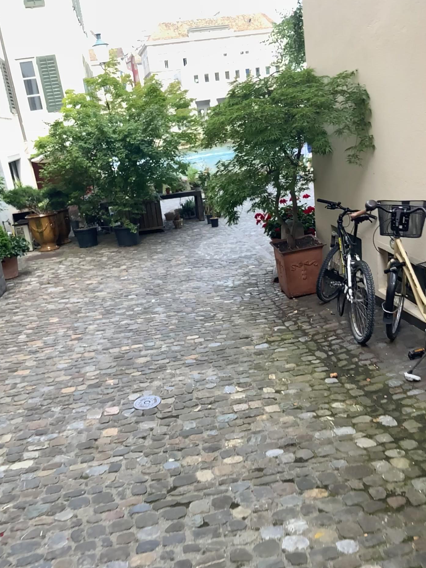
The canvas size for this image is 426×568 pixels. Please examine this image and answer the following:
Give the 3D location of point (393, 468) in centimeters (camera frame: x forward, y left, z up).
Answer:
(245, -90, -92)

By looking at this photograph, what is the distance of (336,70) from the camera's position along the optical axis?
15.6 feet

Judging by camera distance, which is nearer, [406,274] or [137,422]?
[137,422]

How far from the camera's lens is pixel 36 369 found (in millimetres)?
4167

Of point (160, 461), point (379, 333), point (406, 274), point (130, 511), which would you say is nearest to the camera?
point (130, 511)

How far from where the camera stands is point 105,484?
2.58 meters

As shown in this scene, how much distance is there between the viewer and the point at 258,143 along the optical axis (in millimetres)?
4468

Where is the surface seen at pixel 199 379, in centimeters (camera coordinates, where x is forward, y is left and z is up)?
(370, 10, -72)

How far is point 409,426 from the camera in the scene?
2780 mm

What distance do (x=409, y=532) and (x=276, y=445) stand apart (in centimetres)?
85

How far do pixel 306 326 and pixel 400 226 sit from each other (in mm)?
1407

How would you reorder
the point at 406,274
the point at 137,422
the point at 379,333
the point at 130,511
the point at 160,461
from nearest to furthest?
the point at 130,511 < the point at 160,461 < the point at 137,422 < the point at 406,274 < the point at 379,333

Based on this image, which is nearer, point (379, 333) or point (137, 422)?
point (137, 422)

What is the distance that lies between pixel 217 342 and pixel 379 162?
2.09 meters

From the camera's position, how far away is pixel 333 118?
13.8ft

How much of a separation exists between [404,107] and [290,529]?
2954mm

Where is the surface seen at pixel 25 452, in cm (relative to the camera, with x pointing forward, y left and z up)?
(296, 113, -101)

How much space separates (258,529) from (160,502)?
515 millimetres

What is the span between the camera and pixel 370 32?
152 inches

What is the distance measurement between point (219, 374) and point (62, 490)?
1496 millimetres

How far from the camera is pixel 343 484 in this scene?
238cm

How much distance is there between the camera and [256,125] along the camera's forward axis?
4404mm

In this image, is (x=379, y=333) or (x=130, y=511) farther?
(x=379, y=333)
